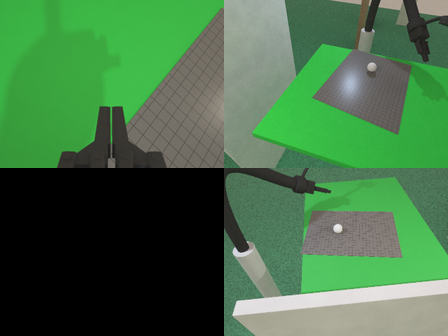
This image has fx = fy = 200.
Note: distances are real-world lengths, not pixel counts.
the point at x=18, y=78 to the point at x=26, y=108 dist:
35 millimeters
estimated depth of the point at x=53, y=114:
217 millimeters
camera depth of the point at x=26, y=108:
211 millimeters
estimated depth of the point at x=37, y=143:
203 millimeters
larger camera distance the point at x=197, y=149 or the point at x=18, y=78:
the point at x=197, y=149
the point at x=86, y=0 depth estimate:
284 millimeters
